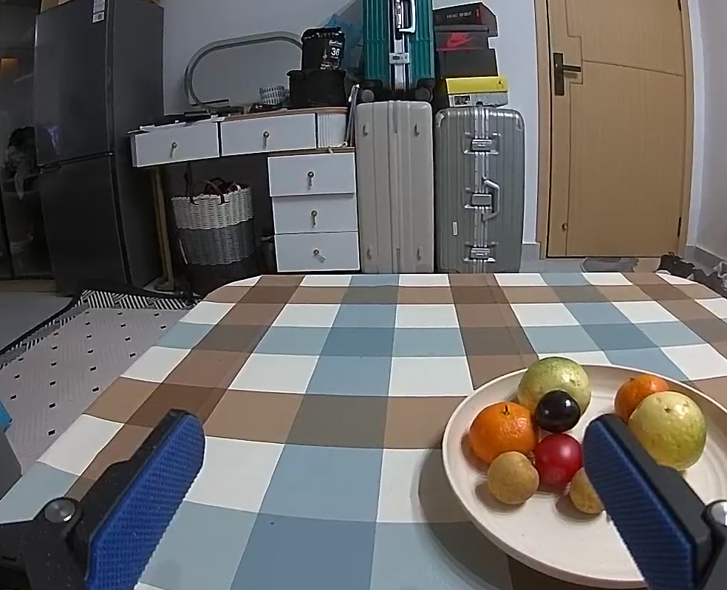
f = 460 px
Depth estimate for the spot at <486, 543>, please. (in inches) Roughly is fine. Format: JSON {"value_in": 8}
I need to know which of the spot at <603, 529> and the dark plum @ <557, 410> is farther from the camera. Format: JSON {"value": "dark plum @ <557, 410>"}
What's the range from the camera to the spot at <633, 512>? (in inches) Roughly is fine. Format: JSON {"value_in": 3}
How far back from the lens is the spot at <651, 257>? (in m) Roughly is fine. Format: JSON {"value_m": 2.24}
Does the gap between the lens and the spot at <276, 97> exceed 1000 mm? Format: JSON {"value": true}
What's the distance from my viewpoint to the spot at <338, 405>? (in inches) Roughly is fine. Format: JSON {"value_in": 13}
